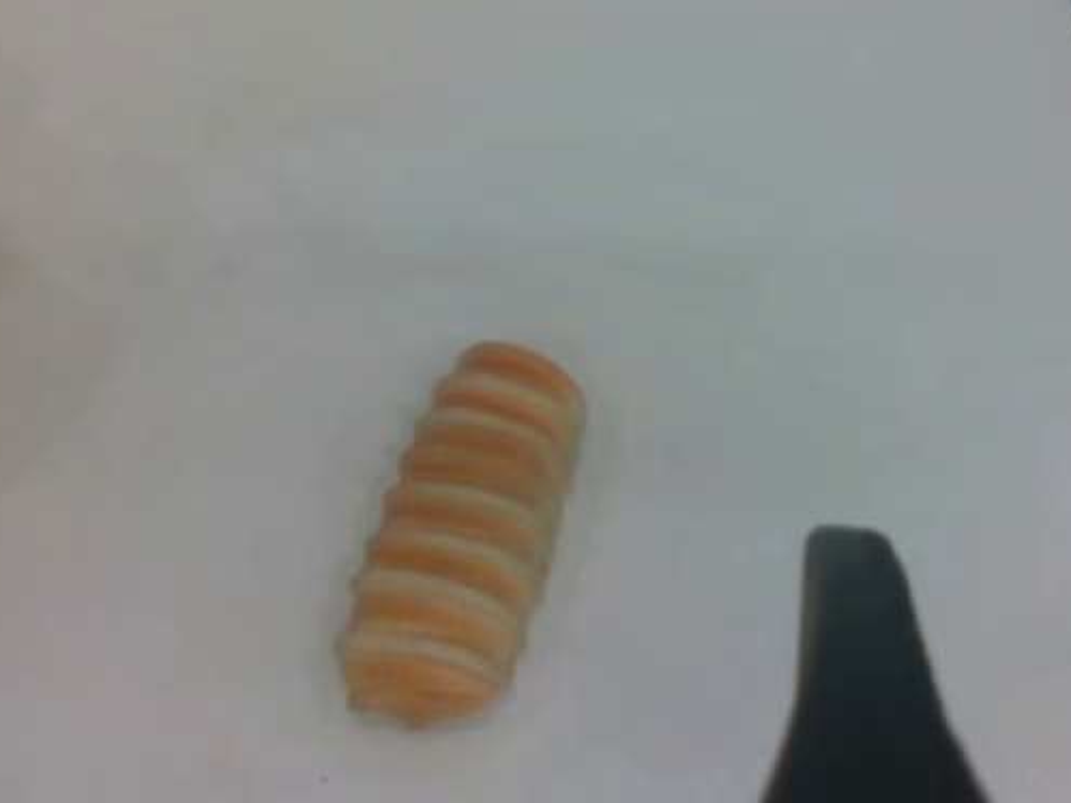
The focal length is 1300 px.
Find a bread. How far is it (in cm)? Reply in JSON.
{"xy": [456, 565], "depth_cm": 44.9}
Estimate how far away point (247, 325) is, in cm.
54.7
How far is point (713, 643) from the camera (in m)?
0.484
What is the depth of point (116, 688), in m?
0.461
